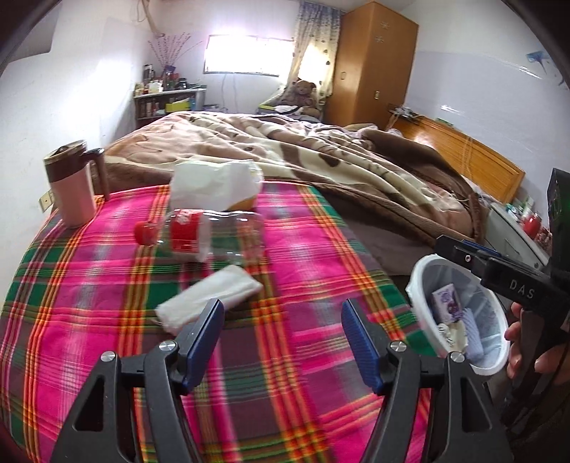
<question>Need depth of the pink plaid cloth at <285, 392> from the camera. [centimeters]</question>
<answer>Roughly 15.3 cm from the viewpoint.</answer>
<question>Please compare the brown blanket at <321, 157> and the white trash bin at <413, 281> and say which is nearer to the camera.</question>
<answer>The white trash bin, by the look of it.</answer>
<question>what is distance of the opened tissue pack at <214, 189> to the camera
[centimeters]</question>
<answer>29.8 cm.</answer>
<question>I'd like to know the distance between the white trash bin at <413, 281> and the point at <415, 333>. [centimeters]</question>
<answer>Approximately 8.9 cm.</answer>
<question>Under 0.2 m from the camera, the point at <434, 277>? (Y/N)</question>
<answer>N</answer>
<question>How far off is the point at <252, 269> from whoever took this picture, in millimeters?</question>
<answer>The point at <252, 269> sits about 252 mm away.</answer>
